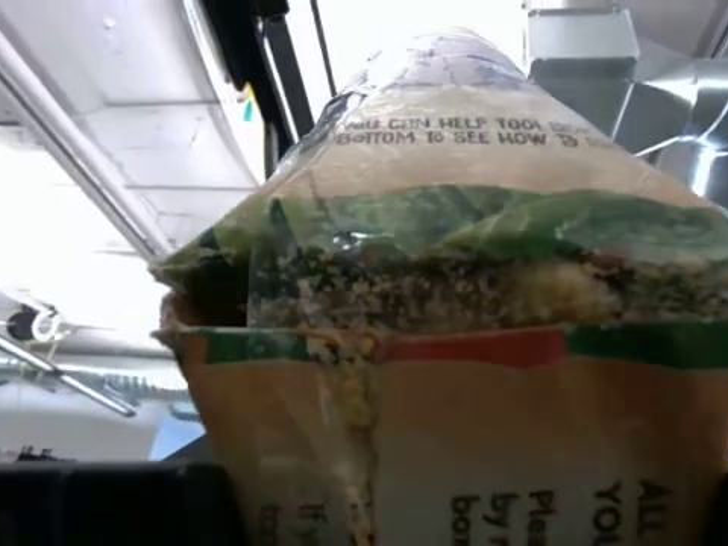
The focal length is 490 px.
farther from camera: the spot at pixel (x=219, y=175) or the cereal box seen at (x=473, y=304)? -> spot at pixel (x=219, y=175)
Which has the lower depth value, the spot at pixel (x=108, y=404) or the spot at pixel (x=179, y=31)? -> spot at pixel (x=179, y=31)
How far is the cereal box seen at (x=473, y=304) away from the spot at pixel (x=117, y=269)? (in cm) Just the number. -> 436
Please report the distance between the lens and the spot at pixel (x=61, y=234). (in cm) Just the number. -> 365
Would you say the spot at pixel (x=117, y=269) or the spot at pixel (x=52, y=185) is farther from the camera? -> spot at pixel (x=117, y=269)
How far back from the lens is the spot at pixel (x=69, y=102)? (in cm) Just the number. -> 262
